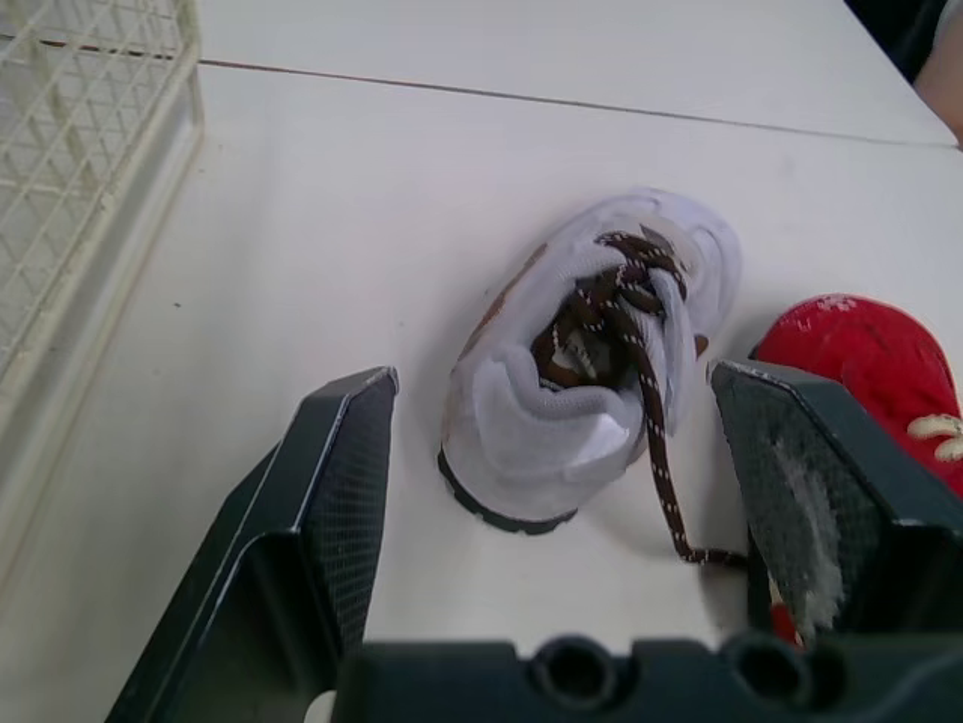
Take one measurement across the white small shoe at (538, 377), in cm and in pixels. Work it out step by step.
Real span ≈ 6.9 cm
Edges: (452, 377), (694, 377)
Apparent span = 694 − 452 = 242 px
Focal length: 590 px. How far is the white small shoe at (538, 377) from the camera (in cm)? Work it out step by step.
Depth = focal length × real span ÷ apparent span = 590 × 6.9 ÷ 242 = 16.8 cm
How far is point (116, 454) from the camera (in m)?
0.169
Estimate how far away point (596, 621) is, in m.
0.172
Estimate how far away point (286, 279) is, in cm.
21.3
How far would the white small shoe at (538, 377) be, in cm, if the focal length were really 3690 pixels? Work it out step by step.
Depth = focal length × real span ÷ apparent span = 3690 × 6.9 ÷ 242 = 105.2 cm
